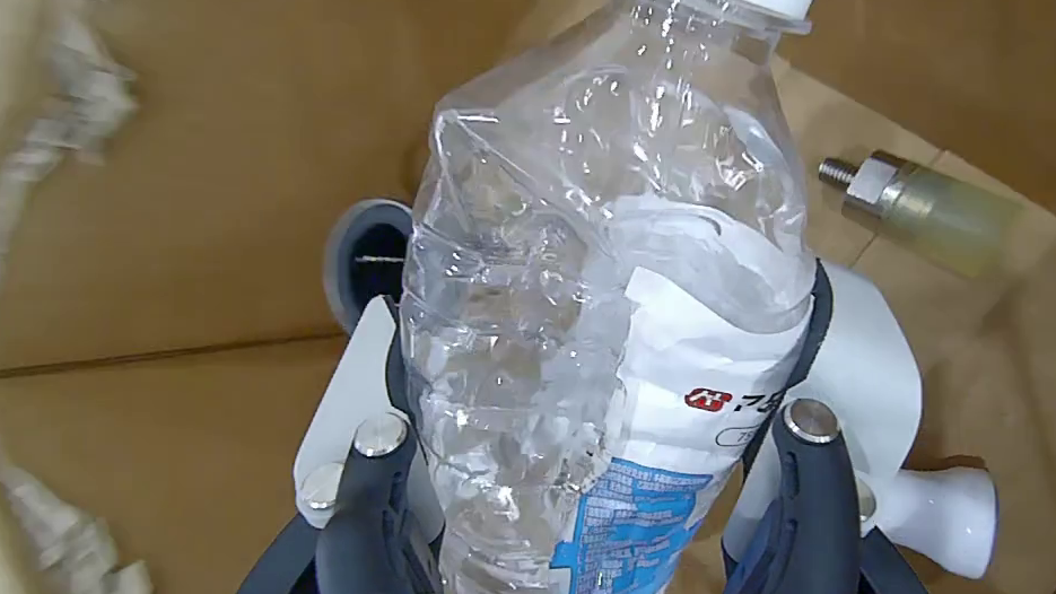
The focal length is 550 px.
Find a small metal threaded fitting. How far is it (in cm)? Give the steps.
Pixel: (918, 207)
Edges: (901, 244), (931, 167)
Size in the image = sqrt((931 - 901)^2 + (244 - 167)^2) = 83 px
Real size: about 2.6 cm
Distance = focal length * real size / size in the image = 550 * 2.6 / 83 = 17.2 cm
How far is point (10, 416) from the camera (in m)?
0.154
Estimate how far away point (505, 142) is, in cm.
8.5
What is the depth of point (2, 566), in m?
0.126
